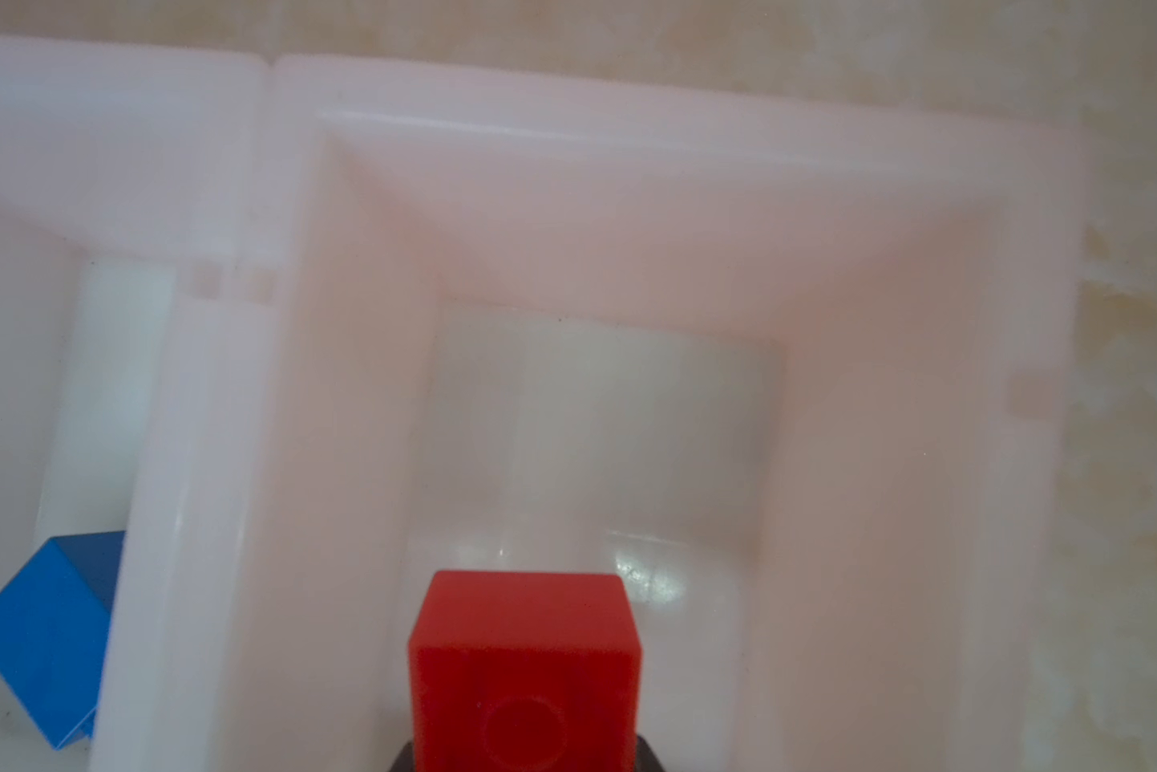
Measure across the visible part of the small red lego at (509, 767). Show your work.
Physical span ~ 2.9 cm
Endpoints: (415, 767), (633, 767)
Span in pixels = 633 - 415 = 218 px
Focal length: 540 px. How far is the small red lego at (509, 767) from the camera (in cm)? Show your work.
Depth = focal length * physical span / span in pixels = 540 * 2.9 / 218 = 7.2 cm
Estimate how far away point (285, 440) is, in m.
0.086
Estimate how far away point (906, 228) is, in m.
0.083
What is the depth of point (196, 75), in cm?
8.7
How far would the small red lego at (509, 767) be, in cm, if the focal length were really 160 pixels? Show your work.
Depth = focal length * physical span / span in pixels = 160 * 2.9 / 218 = 2.1 cm
